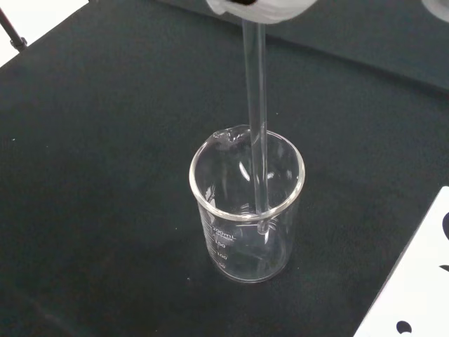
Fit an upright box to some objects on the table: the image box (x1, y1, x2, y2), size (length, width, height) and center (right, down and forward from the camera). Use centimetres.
clear glass beaker: [189, 125, 305, 283]; [7.0, 6.6, 10.0]; [1.6, 3.1, 29.5] cm

